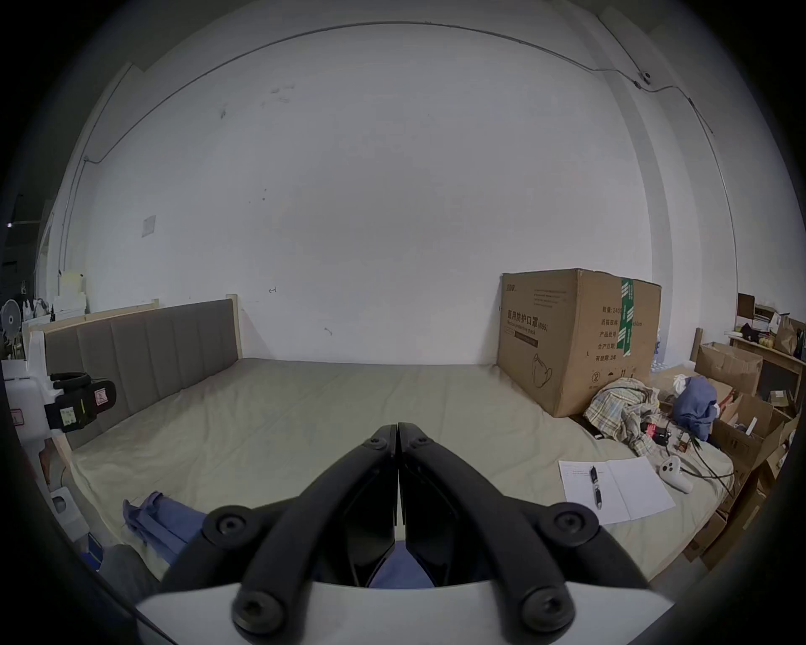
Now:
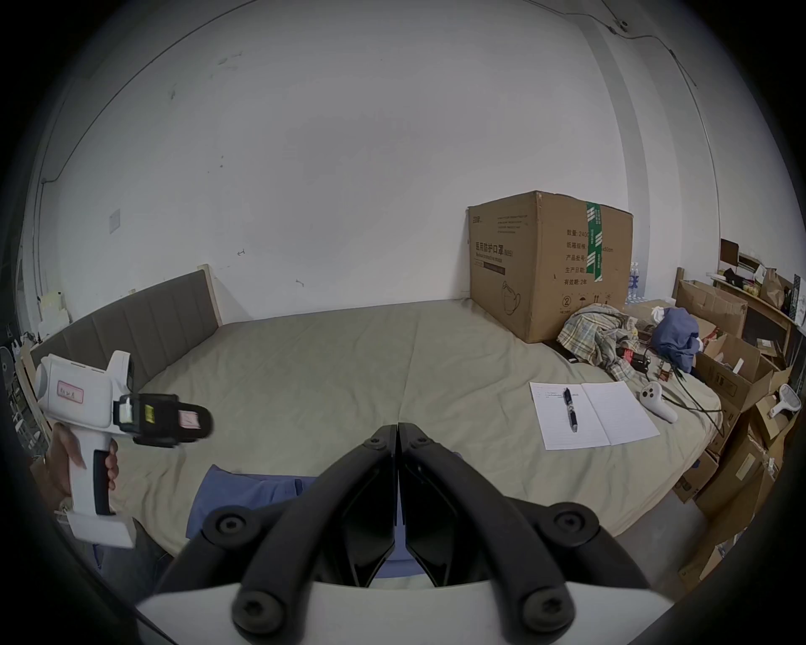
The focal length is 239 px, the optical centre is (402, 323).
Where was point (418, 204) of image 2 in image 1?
[455, 267]
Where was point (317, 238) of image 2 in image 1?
[351, 289]
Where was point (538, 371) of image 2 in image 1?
[566, 448]
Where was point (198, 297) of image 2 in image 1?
[223, 325]
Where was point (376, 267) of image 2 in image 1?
[407, 326]
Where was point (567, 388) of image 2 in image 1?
[593, 466]
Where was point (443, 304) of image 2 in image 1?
[471, 370]
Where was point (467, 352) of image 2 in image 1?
[498, 427]
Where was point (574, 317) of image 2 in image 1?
[602, 393]
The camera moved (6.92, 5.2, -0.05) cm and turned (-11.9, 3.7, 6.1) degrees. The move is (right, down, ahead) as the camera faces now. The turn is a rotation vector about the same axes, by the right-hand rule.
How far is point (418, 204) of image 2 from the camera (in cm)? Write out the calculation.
In image 1: (455, 267)
Lens distortion: too large to triangulate
Depth by eye ~ 110.4 cm
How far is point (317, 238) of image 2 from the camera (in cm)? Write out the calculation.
In image 1: (351, 289)
Lens distortion: small
Corrected for the turn = (351, 289) rotated by (11.9, -3.7, -6.1) degrees = (325, 242)
Parallax in x = 325 - 317 = 8 px, too small to triangulate
Depth by eye ~ 112.2 cm
